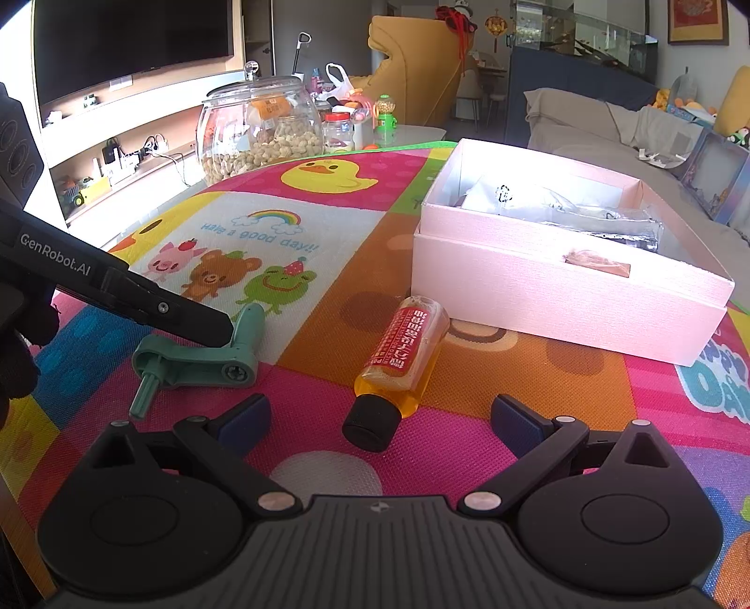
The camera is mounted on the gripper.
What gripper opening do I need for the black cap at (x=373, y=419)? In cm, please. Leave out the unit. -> 2.0
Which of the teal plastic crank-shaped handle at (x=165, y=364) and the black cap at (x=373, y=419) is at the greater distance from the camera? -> teal plastic crank-shaped handle
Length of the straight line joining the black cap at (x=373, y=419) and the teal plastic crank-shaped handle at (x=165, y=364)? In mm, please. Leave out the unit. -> 109
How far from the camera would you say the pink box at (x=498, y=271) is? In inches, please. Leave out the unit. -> 6.9
